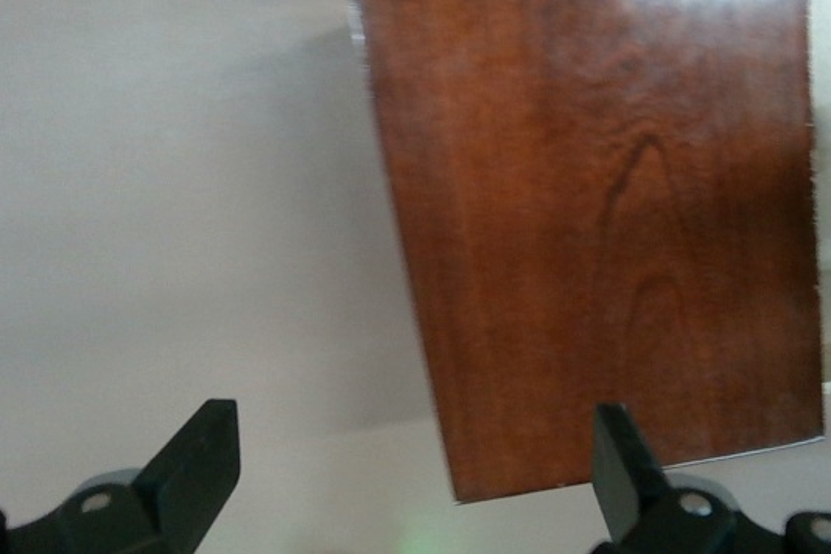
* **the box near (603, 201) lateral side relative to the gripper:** Right
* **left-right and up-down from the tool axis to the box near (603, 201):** 0.101 m to the right, 0.047 m up
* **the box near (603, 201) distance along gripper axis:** 0.206 m
